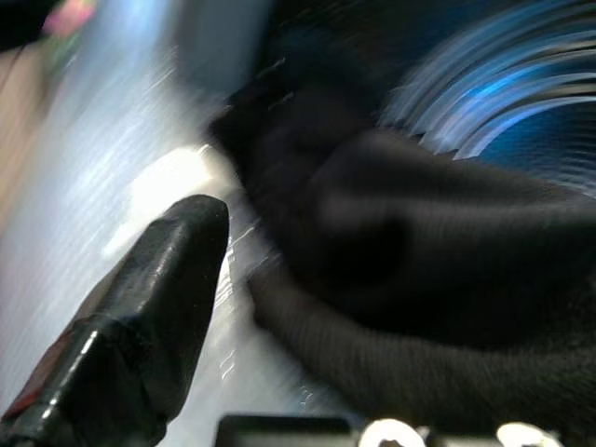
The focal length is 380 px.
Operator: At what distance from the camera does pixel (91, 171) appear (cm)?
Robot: around 22.2cm
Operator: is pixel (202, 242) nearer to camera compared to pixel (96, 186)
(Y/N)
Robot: Y
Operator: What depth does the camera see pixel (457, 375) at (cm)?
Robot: around 6.6cm
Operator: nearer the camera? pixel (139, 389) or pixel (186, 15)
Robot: pixel (139, 389)
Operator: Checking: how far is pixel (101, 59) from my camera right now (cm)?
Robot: around 27.4cm
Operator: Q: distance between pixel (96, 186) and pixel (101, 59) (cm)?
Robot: around 12.0cm
